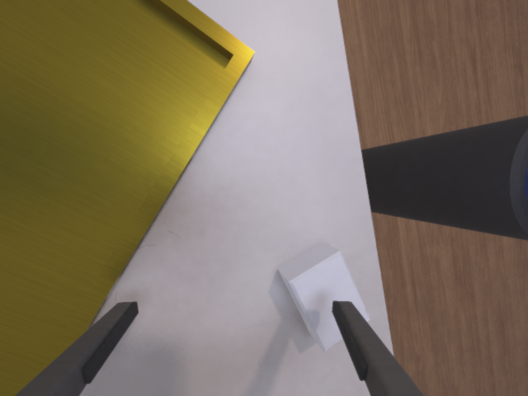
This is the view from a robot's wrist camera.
Fingertip proximity: the spot at column 109, row 255 or the spot at column 207, row 253? Answer: the spot at column 207, row 253
How far are the tips of the gripper jaws from the block at pixel column 318, row 289? Answer: 0.043 m
Which side of the fingers is the spot at column 256, row 177 on, and how far over? Answer: right: 0.009 m
What is the forward (approach-axis) distance from the jaw tips to the spot at column 256, row 177? Answer: 0.040 m
up/down in my cam frame to face the spot at column 256, row 177 Answer: up
